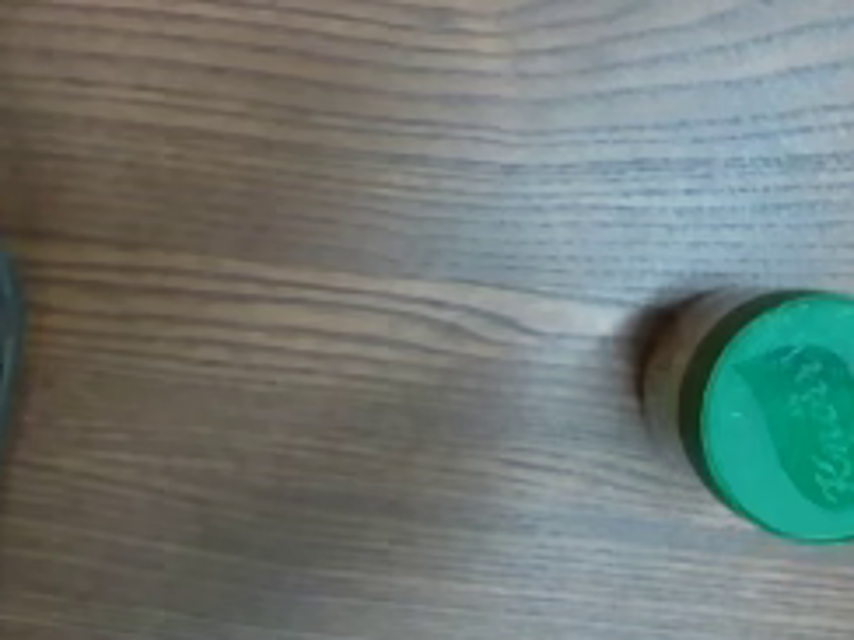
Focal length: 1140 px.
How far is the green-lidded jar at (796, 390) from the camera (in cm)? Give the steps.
Actual size ≈ 6.4 cm
Edge pixels: (796, 292), (796, 540)
Size in the image = 540 - 292 = 248 px
Depth = focal length · actual size / size in the image = 1140 · 6.4 / 248 = 29.4 cm
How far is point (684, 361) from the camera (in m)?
0.314
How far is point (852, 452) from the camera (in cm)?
29.3
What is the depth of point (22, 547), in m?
0.367
